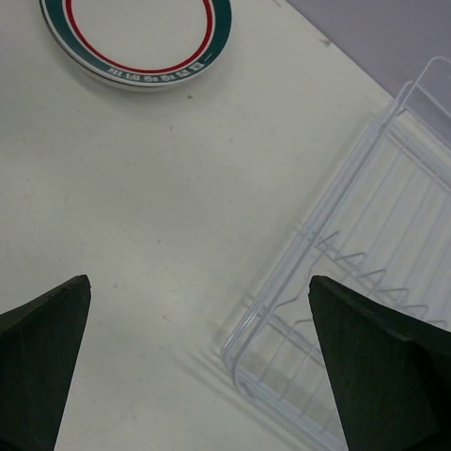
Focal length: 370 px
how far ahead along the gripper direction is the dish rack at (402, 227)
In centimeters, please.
About 23 cm
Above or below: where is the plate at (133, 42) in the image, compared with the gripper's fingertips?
Above
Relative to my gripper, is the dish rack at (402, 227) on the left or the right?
Right
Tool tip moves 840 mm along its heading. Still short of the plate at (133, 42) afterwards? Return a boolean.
False
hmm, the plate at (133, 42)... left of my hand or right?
Left
